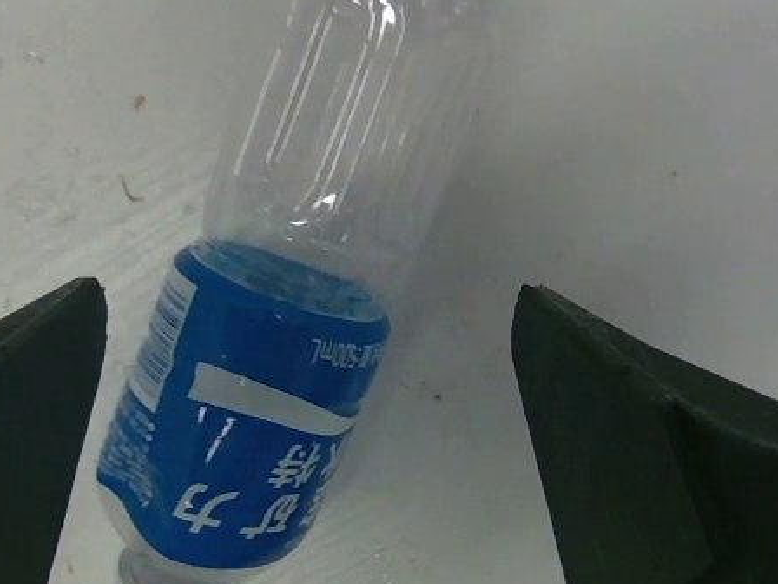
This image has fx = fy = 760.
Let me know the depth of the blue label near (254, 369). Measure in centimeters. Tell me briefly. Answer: The blue label near (254, 369) lies at roughly 17.3 centimeters from the camera.
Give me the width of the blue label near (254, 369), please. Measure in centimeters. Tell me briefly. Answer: In reality, the blue label near (254, 369) is 5.6 centimeters wide.
